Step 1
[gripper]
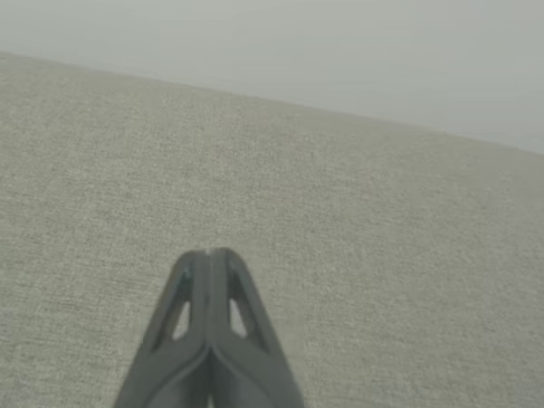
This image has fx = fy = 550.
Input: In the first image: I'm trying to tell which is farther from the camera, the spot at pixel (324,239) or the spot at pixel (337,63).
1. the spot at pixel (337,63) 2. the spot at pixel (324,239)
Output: 1
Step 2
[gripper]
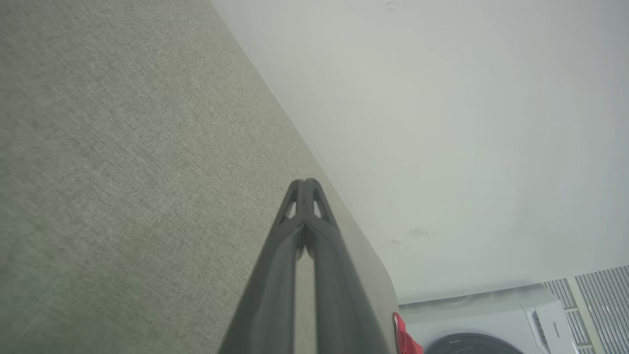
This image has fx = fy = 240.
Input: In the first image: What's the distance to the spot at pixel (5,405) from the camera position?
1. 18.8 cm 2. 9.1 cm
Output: 1
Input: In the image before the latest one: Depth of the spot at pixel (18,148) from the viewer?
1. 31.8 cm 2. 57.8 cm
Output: 1
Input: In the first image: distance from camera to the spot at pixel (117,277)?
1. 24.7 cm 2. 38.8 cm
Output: 1
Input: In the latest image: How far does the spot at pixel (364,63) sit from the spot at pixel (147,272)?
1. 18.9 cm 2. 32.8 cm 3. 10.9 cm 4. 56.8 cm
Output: 4
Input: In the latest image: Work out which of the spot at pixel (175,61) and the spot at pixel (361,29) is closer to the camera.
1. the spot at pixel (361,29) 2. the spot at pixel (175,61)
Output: 2
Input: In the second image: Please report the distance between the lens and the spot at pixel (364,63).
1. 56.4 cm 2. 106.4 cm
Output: 1
